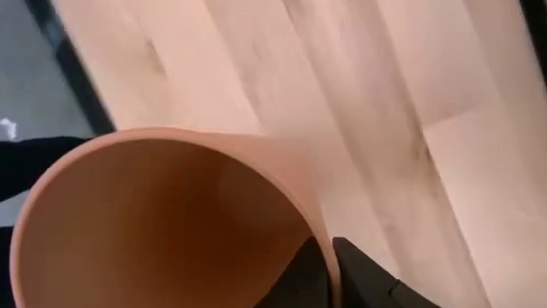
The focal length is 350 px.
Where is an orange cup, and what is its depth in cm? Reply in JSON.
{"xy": [165, 228], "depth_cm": 14.9}
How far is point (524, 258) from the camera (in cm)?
20.6
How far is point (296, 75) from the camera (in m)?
0.21
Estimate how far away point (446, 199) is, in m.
0.21
